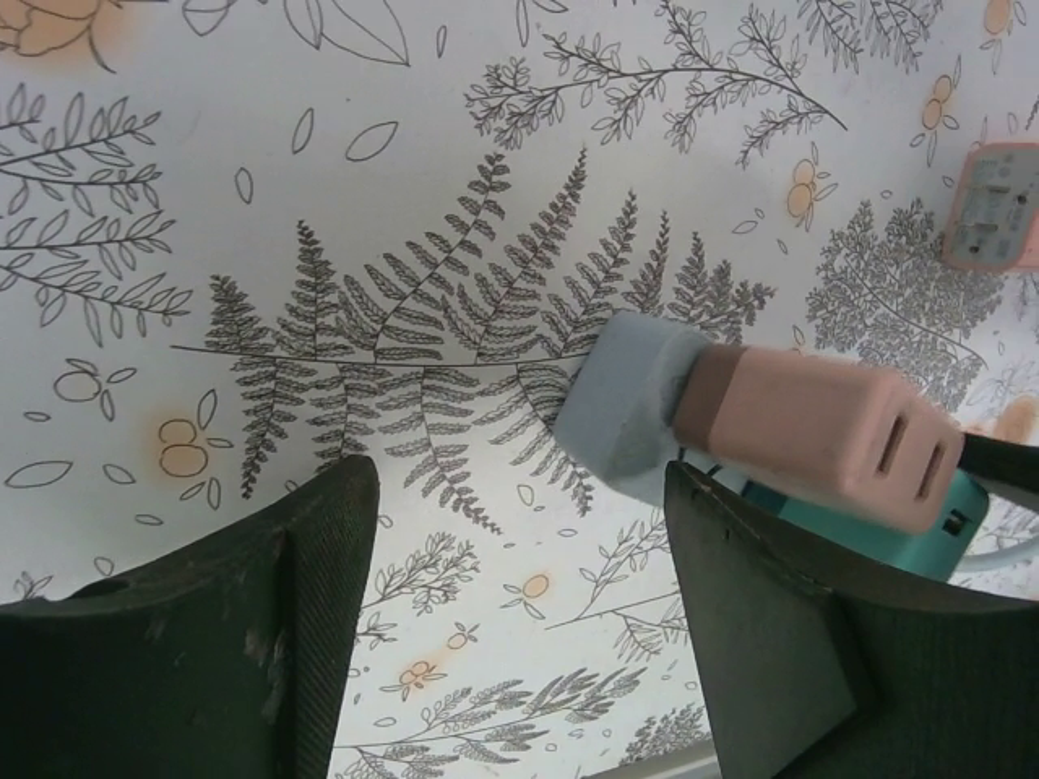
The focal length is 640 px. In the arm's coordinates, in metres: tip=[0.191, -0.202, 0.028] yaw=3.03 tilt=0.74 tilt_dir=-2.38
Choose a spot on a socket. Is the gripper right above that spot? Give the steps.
Socket: pixel (994, 223)
Spot straight below the gripper: (480, 442)
Offset right in the picture: about 0.184 m
Offset up in the picture: about 0.050 m
Picture right, in the arm's axes = (cos(yaw), sin(yaw)) = (cos(3.03), sin(3.03)) = (-0.994, 0.111)
Picture up, in the arm's axes = (-sin(yaw), cos(yaw)) = (-0.111, -0.994)
Move = offset right * picture right + offset up * picture up = 0.184 * (-0.994, 0.111) + 0.050 * (-0.111, -0.994) = (-0.188, -0.029) m
New position = tip + move = (0.191, -0.202) + (-0.188, -0.029) = (0.003, -0.231) m
Distance to move = sqrt((-0.188)^2 + (-0.029)^2) = 0.190 m
Lined up (within 0.02 m)? 0.190 >= 0.02, so no
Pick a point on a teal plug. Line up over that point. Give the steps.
Teal plug: pixel (932, 552)
Spot straight below the gripper: (480, 442)
Offset right in the picture: about 0.077 m
Offset up in the picture: about -0.016 m
Picture right, in the arm's axes = (cos(yaw), sin(yaw)) = (cos(3.03), sin(3.03)) = (-0.994, 0.111)
Picture up, in the arm's axes = (-sin(yaw), cos(yaw)) = (-0.111, -0.994)
Move = offset right * picture right + offset up * picture up = 0.077 * (-0.994, 0.111) + (-0.016) * (-0.111, -0.994) = (-0.075, 0.024) m
New position = tip + move = (0.191, -0.202) + (-0.075, 0.024) = (0.116, -0.178) m
Distance to move = sqrt((-0.075)^2 + 0.024^2) = 0.079 m
Lined up to begin with (within 0.02 m)? 0.079 >= 0.02, so no
